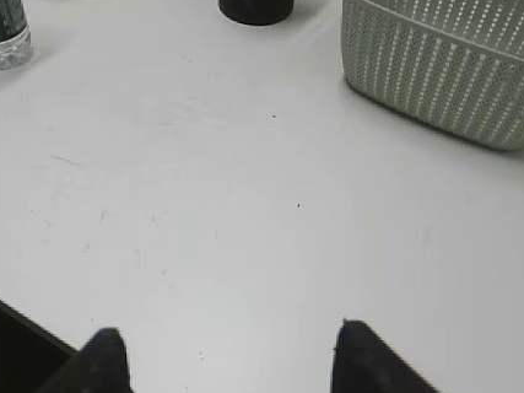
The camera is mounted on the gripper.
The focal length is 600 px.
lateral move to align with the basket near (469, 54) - Right: 17.6 cm
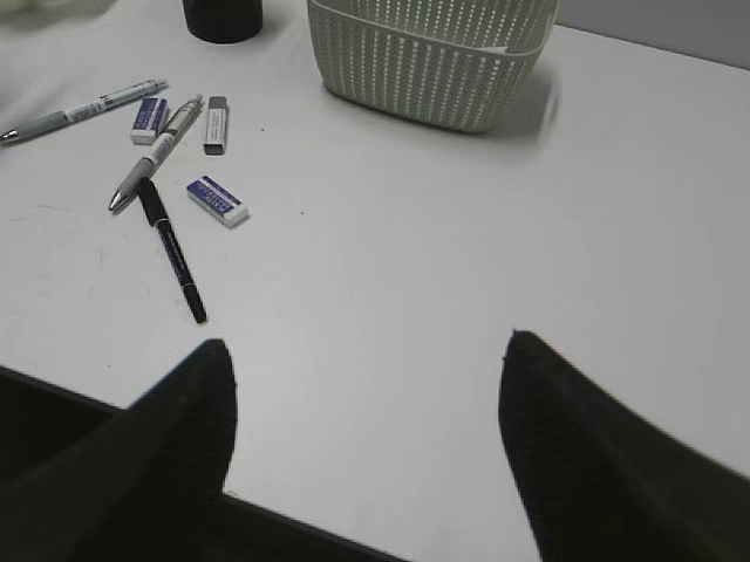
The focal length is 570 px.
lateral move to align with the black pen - Left: 13.1 cm
